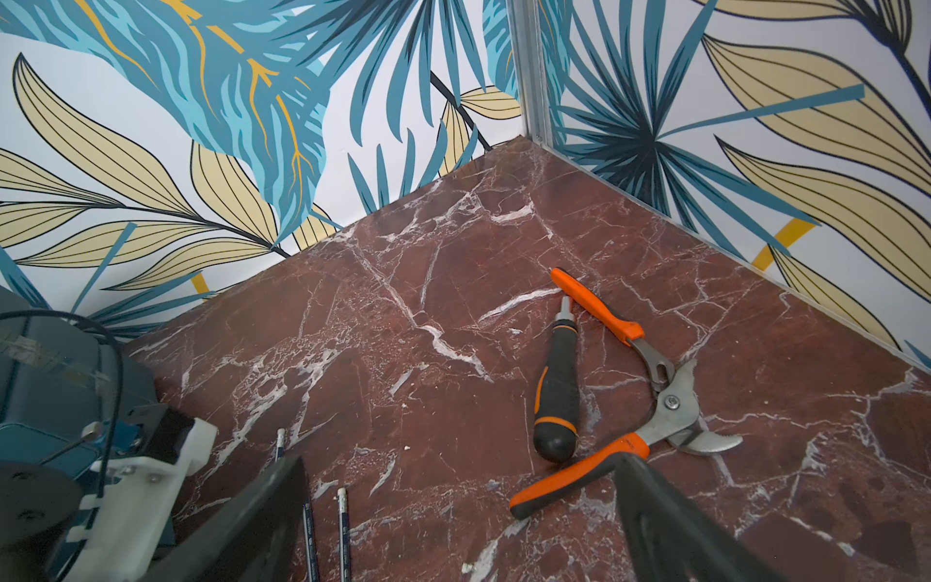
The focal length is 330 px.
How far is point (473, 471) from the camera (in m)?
0.279
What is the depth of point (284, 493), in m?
0.086
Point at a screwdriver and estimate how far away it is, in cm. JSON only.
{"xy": [557, 386], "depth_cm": 27.0}
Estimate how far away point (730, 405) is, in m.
0.255
